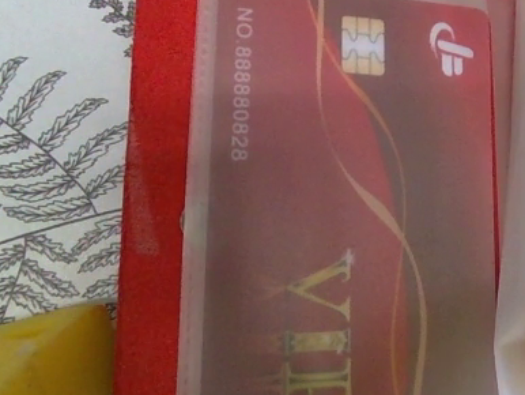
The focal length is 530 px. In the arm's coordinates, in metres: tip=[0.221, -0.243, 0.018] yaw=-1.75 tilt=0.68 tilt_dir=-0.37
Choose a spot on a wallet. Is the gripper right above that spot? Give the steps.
Wallet: pixel (158, 75)
Spot straight below the gripper: (319, 324)
Offset right in the picture ≈ -0.028 m
Offset up in the picture ≈ 0.044 m
Picture right, in the arm's axes = (cos(yaw), sin(yaw)) = (cos(-1.75), sin(-1.75)) = (-0.178, -0.984)
Picture up, in the arm's axes = (-sin(yaw), cos(yaw)) = (0.984, -0.178)
Move = offset right × picture right + offset up × picture up = -0.028 × (-0.178, -0.984) + 0.044 × (0.984, -0.178) = (0.048, 0.020) m
Goal = tip + move = (0.221, -0.243) + (0.048, 0.020) = (0.269, -0.223) m
Distance to move = √(0.048² + 0.020²) = 0.052 m
Lined up (within 0.02 m)? 0.052 ≥ 0.02, so no
